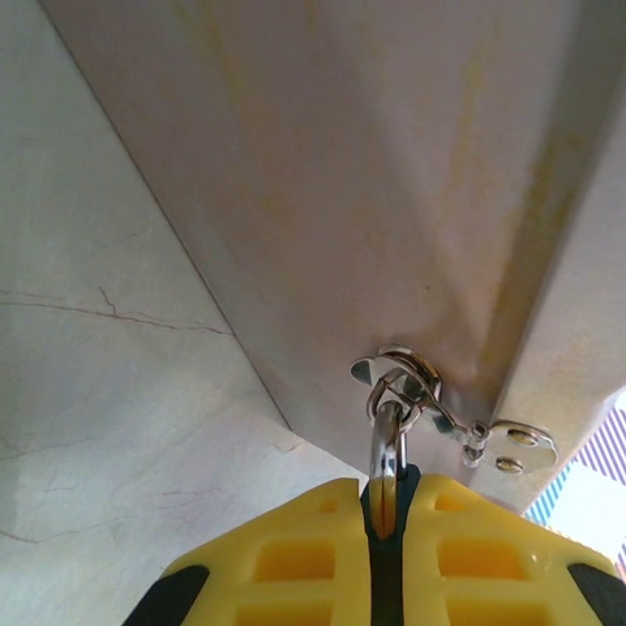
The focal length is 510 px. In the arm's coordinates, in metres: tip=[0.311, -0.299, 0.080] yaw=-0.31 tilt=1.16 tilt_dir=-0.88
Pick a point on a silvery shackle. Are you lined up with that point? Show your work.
Silvery shackle: pixel (386, 450)
Going straight down, the gripper lands at: (133, 373)
Offset right in the image ~ 0.006 m
Offset up in the image ~ 0.013 m, after correcting for the viewing angle (in raw pixels, the point is below the landing spot)
Image right, in the arm's axes = (cos(yaw), sin(yaw)) = (cos(-0.31), sin(-0.31)) = (0.952, -0.305)
Image up, in the arm's axes = (-sin(yaw), cos(yaw)) = (0.305, 0.952)
Move = offset right * image right + offset up * image up = 0.006 * (0.952, -0.305) + 0.013 * (0.305, 0.952) = (0.010, 0.011) m
New position = tip + move = (0.311, -0.299) + (0.010, 0.011) = (0.321, -0.288) m
Distance to move = sqrt(0.010**2 + 0.011**2) = 0.015 m
Lined up (within 0.02 m)? 0.015 < 0.02, so yes
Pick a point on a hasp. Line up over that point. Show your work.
Hasp: pixel (412, 381)
Going straight down, the gripper lands at: (133, 373)
Offset right in the image ~ 0.020 m
Offset up in the image ~ 0.014 m
Image right, in the arm's axes = (cos(yaw), sin(yaw)) = (cos(-0.31), sin(-0.31)) = (0.952, -0.305)
Image up, in the arm's axes = (-sin(yaw), cos(yaw)) = (0.305, 0.952)
Move = offset right * image right + offset up * image up = 0.020 * (0.952, -0.305) + 0.014 * (0.305, 0.952) = (0.023, 0.007) m
New position = tip + move = (0.311, -0.299) + (0.023, 0.007) = (0.334, -0.292) m
Distance to move = sqrt(0.023**2 + 0.007**2) = 0.024 m
Lined up before the move (within 0.02 m)? 0.024 >= 0.02, so no
